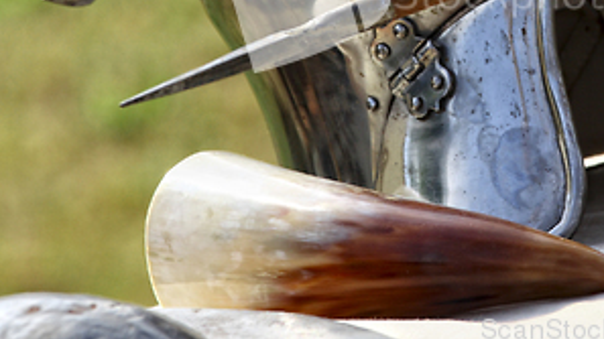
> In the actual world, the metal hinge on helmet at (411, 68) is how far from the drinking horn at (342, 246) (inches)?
Roughly 7.7 inches.
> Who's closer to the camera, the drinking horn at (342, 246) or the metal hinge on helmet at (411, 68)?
The closer one is the drinking horn.
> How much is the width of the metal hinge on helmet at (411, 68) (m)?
Maybe 0.031 meters.
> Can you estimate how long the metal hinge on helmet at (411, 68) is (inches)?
About 2.0 inches, I think.
